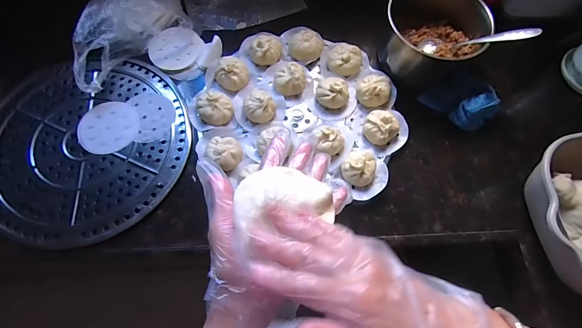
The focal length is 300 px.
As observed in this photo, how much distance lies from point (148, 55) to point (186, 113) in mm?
156

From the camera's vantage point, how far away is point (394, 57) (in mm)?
571

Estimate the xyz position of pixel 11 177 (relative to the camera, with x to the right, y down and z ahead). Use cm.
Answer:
(-46.4, 2.3, 50.3)

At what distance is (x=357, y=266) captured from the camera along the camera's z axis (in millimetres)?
203

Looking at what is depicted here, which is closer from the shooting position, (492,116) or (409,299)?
(409,299)

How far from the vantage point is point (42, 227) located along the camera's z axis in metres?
0.469

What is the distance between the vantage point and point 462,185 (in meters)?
0.513

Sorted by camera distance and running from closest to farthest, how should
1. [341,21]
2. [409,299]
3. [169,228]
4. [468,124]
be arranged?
[409,299] < [169,228] < [468,124] < [341,21]

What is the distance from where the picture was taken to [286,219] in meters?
0.254

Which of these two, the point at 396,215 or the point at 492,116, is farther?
the point at 492,116

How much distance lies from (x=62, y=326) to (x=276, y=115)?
6.040ft

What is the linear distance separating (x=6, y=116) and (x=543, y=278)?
36.68 inches

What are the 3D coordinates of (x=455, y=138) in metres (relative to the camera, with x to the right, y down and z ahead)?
(0.297, -0.046, 0.548)

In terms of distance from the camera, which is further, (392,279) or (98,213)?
(98,213)

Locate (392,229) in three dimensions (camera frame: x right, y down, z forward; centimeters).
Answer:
(15.9, 10.3, 47.7)

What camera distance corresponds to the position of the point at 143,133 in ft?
1.746

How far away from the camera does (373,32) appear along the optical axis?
63.8cm

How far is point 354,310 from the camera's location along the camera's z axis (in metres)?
0.184

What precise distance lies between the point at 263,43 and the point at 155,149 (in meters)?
0.272

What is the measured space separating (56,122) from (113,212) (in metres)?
0.207

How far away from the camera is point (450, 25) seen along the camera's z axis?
1.933ft

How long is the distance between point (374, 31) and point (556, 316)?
0.573 meters

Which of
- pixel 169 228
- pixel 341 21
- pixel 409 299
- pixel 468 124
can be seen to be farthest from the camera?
pixel 341 21
